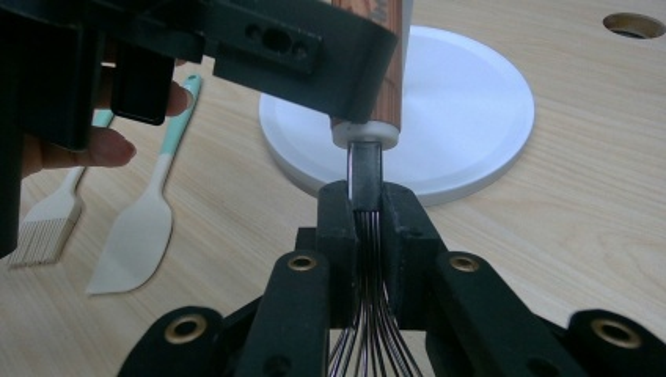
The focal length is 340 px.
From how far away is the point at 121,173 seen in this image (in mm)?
253

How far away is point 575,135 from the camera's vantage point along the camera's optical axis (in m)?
0.24

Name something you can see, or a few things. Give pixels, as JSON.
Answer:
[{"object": "handle", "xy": [390, 102]}]

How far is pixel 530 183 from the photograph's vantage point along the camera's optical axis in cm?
21.9

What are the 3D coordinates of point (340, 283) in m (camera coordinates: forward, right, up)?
(0.077, 0.002, -0.022)

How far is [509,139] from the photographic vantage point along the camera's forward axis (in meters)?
0.23

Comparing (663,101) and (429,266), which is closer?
(429,266)

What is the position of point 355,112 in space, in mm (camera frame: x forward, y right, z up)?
(70, 5, 16)

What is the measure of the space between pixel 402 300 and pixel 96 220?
23.1cm

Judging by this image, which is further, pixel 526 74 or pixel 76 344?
pixel 526 74

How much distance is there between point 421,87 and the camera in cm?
27.1

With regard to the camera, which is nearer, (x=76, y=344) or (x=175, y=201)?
(x=76, y=344)

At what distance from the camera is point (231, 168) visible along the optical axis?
0.25m

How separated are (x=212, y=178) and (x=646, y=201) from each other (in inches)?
10.90

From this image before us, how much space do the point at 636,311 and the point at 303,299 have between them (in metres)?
0.19

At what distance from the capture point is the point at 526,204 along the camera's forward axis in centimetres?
20.9

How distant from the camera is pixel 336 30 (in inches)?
2.50

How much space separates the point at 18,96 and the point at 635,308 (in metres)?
0.26
